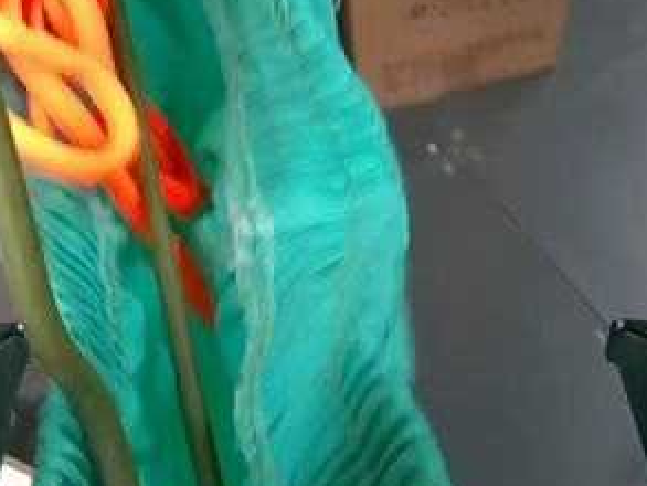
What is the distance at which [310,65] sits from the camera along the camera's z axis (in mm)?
141

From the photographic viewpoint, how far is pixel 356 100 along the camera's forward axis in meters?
0.142

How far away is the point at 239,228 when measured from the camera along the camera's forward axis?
0.422 ft

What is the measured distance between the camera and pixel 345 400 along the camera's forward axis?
0.111 metres
